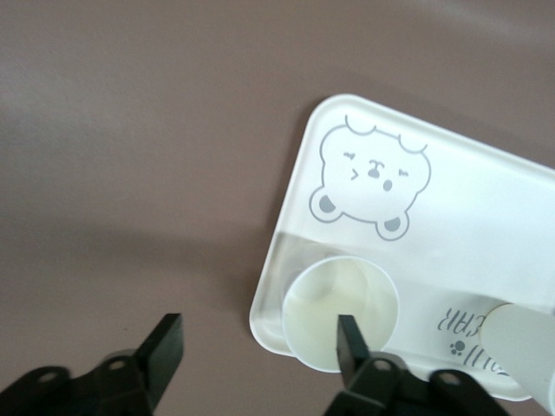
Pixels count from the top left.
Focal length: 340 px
Which object, the spot at pixel (297, 24) or the tray at (486, 217), has more distance to the camera?
the tray at (486, 217)
What is the depth value of the bear drawing at (371, 178)?
~286 millimetres
From this vantage point, how far off is the spot at pixel (434, 81)?
~286 millimetres
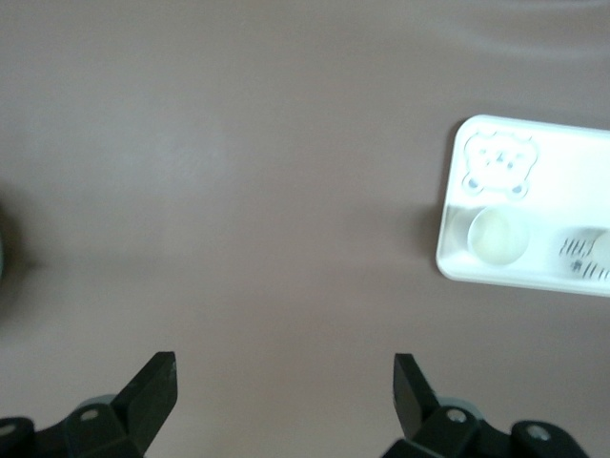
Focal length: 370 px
What is the depth value of the spot at pixel (143, 187)?
~502 millimetres
From this vantage point, how far off is the spot at pixel (541, 120)?
~497 millimetres
